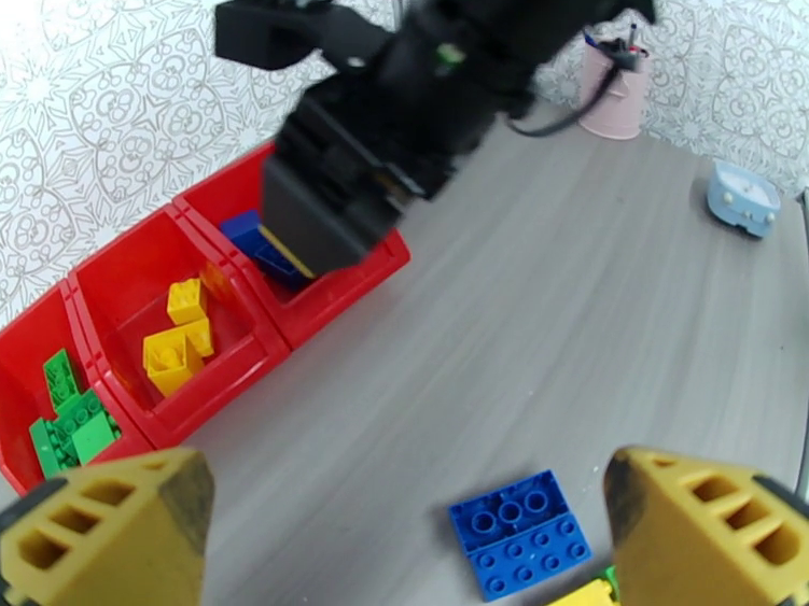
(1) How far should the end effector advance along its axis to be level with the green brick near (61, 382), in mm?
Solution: 155 millimeters
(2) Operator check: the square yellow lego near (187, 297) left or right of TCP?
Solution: Left
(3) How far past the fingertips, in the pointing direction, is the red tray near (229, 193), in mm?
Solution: 326 millimeters
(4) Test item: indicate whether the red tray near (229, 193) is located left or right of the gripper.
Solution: Left
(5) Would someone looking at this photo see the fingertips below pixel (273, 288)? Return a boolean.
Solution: True
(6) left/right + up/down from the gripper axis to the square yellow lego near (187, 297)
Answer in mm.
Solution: 179 millimeters left and 101 millimeters down
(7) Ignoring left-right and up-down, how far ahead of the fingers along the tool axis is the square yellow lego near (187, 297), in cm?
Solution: 24.3 centimeters
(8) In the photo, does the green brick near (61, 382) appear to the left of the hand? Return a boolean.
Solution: True
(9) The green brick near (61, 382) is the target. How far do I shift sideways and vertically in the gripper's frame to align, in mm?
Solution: 290 millimeters left and 138 millimeters down
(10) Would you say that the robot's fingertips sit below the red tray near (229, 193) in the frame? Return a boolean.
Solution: True
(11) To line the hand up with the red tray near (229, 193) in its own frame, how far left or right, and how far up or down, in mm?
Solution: 157 millimeters left and 37 millimeters down
